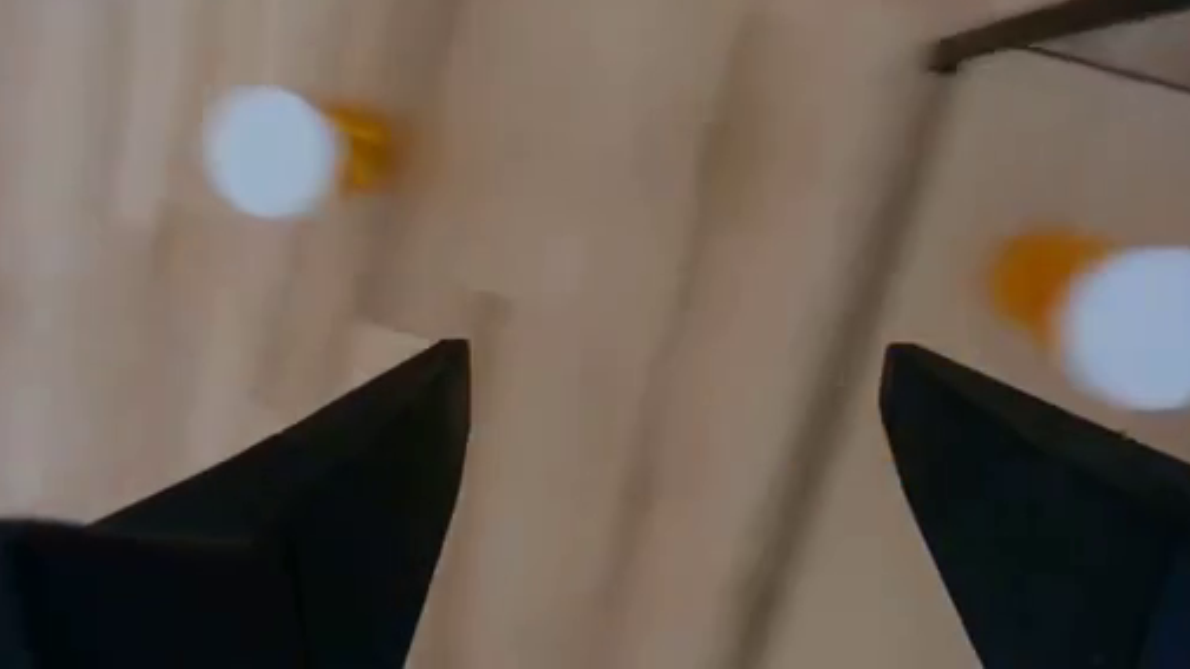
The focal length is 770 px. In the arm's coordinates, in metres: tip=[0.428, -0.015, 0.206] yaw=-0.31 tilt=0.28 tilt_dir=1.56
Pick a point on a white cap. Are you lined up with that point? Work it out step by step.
White cap: pixel (1153, 319)
Going straight down, the gripper lands at: (692, 255)
Error right in the image ~ 0.126 m
Error up in the image ~ -0.009 m
Image right, in the arm's axes = (cos(yaw), sin(yaw)) = (cos(-0.31), sin(-0.31)) = (0.952, -0.305)
Image up, in the arm's axes = (-sin(yaw), cos(yaw)) = (0.305, 0.952)
Move = error right * image right + error up * image up = 0.126 * (0.952, -0.305) + (-0.009) * (0.305, 0.952) = (0.117, -0.047) m
Goal = tip + move = (0.428, -0.015) + (0.117, -0.047) = (0.545, -0.062) m
Distance to move = sqrt(0.117**2 + (-0.047)**2) = 0.126 m
Lined up (within 0.02 m)? 0.126 >= 0.02, so no
